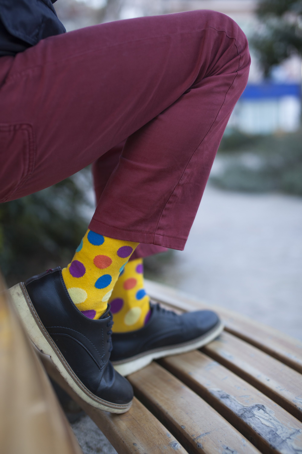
What's the real length of the navy leather shoe at pixel (72, 340), longest dimension?
=> Looks like 26.4 cm.
Could you estimate how far the navy leather shoe at pixel (72, 340) is from the camera?
=> The depth is 74.0 cm.
The navy leather shoe at pixel (72, 340): how wide?
=> It measures about 11.9 cm.
For my lab report, what is the width of the yellow polka dot sock at pixel (95, 271)?
=> Maybe 7.9 cm.
